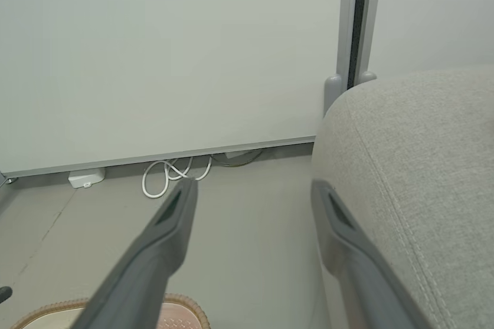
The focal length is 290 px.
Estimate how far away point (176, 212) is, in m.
0.087
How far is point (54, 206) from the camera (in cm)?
78.7
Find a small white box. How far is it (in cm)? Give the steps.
Position in the image: (86, 177)
Edge pixels: (69, 180), (104, 176)
Apparent span = √((104 − 69)² + (180 − 176)²) = 35 px
Physical span ≈ 9.7 cm
Depth = focal length × physical span ÷ apparent span = 290 × 9.7 ÷ 35 = 80.4 cm
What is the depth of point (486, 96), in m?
0.296
